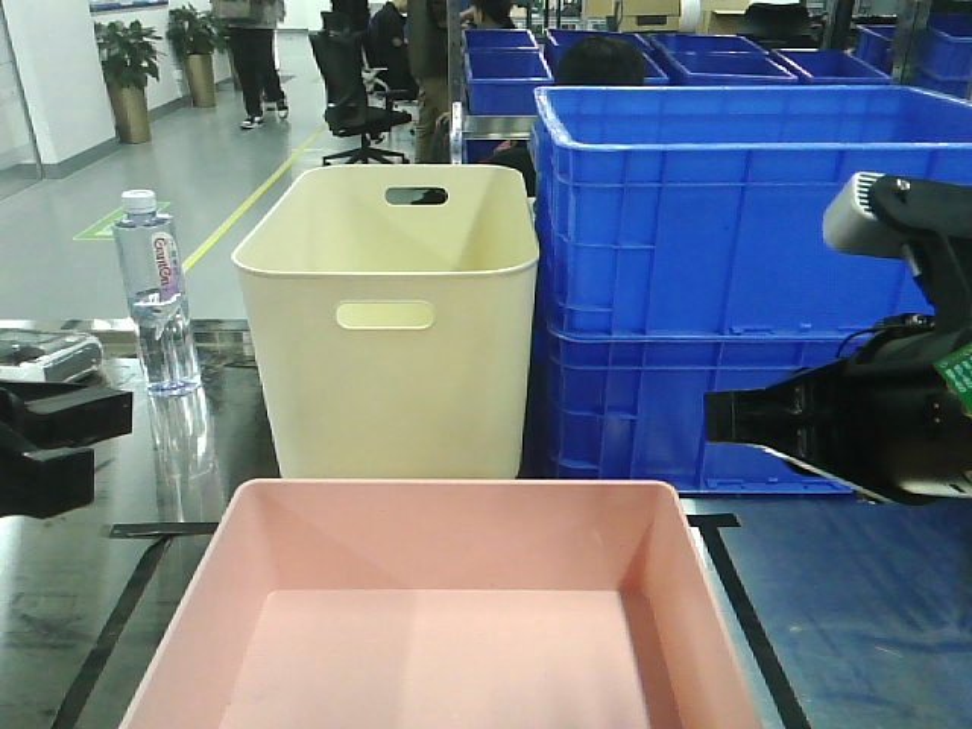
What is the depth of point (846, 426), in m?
0.29
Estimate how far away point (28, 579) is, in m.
0.61
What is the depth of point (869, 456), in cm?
29.0
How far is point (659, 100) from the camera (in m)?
0.84
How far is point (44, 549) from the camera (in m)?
0.64
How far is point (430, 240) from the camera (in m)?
0.93
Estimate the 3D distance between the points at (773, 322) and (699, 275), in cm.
8.1
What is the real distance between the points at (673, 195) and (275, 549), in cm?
41.2
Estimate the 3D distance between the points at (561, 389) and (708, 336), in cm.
13.8
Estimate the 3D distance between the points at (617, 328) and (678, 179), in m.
0.13
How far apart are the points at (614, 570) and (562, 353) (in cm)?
18.5
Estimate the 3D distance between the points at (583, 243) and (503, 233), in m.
0.32
